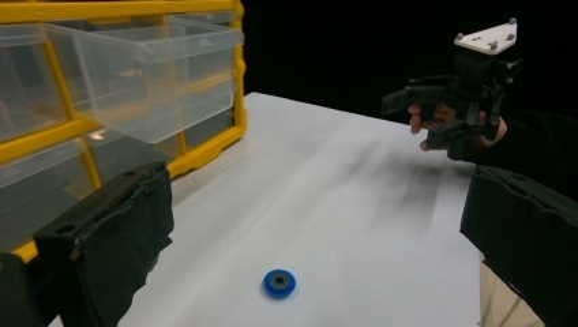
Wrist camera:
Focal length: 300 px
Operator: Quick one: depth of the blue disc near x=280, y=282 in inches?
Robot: about 10.5 inches
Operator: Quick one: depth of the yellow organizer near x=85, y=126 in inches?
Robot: about 10.8 inches
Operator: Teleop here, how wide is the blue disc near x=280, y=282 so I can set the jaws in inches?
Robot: about 1.1 inches
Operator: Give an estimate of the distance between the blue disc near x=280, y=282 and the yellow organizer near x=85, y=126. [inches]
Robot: about 9.2 inches
